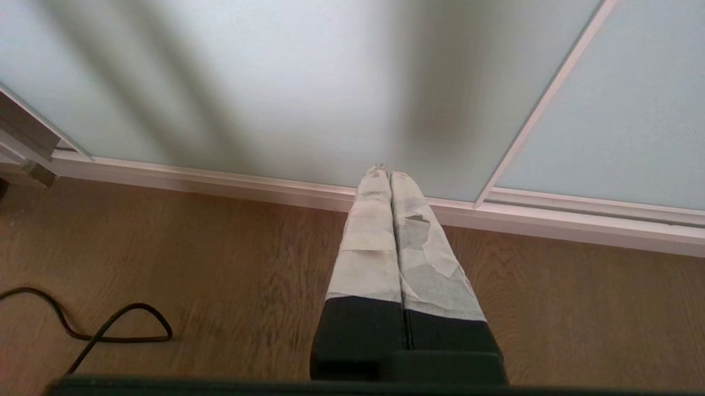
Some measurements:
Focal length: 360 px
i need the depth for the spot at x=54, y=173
Approx. 807 mm.
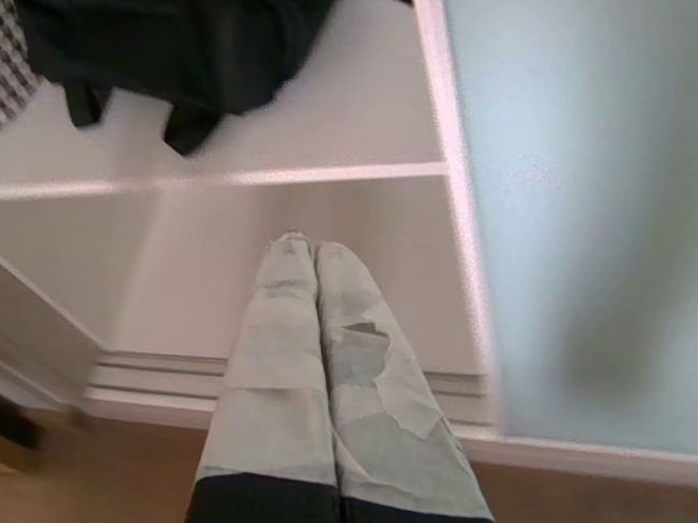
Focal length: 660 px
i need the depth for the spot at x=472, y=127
Approx. 431 mm.
